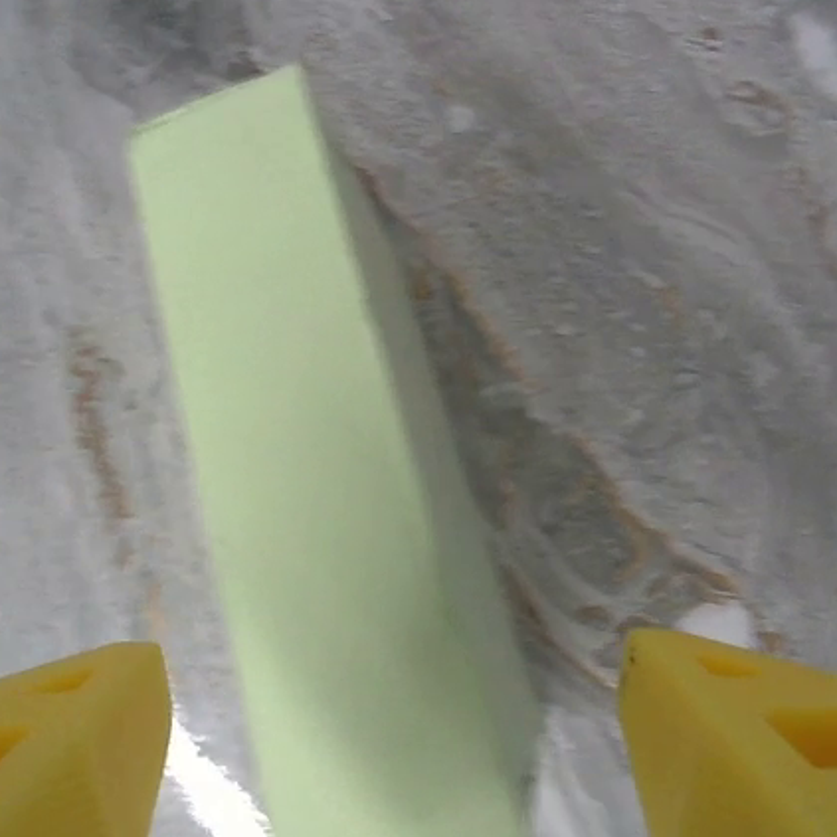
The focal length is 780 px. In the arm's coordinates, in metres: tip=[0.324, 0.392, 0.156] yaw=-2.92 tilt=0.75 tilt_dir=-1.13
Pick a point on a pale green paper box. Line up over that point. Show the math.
Pale green paper box: pixel (392, 713)
Where the gripper would land: (436, 653)
Offset right in the image ≈ -0.007 m
Offset up in the image ≈ -0.010 m
Image right, in the arm's axes = (cos(yaw), sin(yaw)) = (cos(-2.92), sin(-2.92)) = (-0.976, -0.220)
Image up, in the arm's axes = (-sin(yaw), cos(yaw)) = (0.220, -0.976)
Move = offset right * image right + offset up * image up = -0.007 * (-0.976, -0.220) + (-0.010) * (0.220, -0.976) = (0.005, 0.011) m
New position = tip + move = (0.324, 0.392) + (0.005, 0.011) = (0.329, 0.403) m
Distance to move = sqrt(0.005^2 + 0.011^2) = 0.012 m
Lined up to begin with (within 0.02 m)? 0.012 < 0.02, so yes
